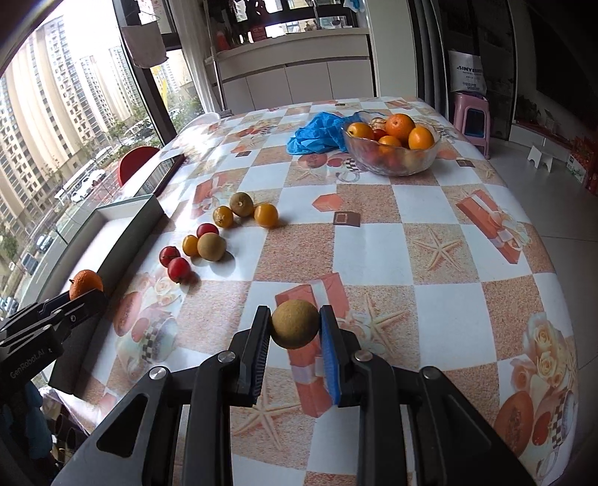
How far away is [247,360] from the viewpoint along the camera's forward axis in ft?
0.25

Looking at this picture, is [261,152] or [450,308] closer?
[450,308]

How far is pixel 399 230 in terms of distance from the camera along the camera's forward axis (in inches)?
7.56

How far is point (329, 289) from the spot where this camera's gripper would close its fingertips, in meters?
0.05

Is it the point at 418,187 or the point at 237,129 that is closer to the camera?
the point at 418,187

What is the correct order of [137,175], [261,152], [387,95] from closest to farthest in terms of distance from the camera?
[261,152] < [137,175] < [387,95]

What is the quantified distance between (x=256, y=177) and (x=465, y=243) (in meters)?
0.26

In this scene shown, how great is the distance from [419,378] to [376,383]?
1.7 cm

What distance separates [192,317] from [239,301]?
45 millimetres

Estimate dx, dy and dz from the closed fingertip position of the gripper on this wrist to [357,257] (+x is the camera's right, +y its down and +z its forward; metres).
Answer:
(0.051, -0.034, 0.054)

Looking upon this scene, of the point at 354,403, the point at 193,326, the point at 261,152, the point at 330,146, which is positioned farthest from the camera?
the point at 261,152

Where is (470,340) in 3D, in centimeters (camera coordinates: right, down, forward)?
(12.3, 5.9, 11.7)

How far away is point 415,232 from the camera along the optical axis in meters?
0.19

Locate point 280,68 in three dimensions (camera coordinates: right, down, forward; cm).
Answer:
(-9.1, -126.4, 117.3)

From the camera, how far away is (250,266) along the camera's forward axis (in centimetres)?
19.9

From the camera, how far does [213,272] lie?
204 millimetres

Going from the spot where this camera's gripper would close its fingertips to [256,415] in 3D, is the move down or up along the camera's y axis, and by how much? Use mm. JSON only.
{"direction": "down", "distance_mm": 65}

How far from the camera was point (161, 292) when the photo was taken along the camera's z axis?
201mm

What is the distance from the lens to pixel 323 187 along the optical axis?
254 mm

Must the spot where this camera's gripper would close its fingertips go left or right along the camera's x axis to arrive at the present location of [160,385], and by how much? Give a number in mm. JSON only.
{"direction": "left", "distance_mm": 44}

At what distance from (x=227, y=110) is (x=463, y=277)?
1.65 m

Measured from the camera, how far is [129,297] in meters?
0.21

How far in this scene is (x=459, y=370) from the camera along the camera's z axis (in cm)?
10.7

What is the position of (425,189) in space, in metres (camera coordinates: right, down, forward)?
(0.150, -0.074, 0.222)

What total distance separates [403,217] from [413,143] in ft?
0.33

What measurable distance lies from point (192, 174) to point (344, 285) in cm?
34.0

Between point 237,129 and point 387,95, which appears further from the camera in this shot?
point 387,95
